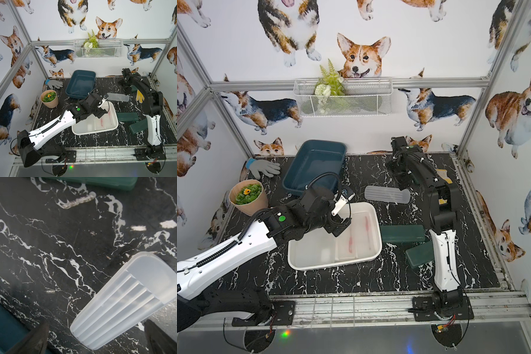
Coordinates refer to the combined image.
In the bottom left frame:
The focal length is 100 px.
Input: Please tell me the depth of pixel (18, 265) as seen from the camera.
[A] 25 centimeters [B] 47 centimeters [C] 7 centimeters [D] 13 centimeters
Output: A
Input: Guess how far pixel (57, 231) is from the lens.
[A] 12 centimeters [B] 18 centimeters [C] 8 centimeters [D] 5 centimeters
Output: B
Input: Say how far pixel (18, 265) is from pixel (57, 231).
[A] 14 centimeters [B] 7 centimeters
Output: A
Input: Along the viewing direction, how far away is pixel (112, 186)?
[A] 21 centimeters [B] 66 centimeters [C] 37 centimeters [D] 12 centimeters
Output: D
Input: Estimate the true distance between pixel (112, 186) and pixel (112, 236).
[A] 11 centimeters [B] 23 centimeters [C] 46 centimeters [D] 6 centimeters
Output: D
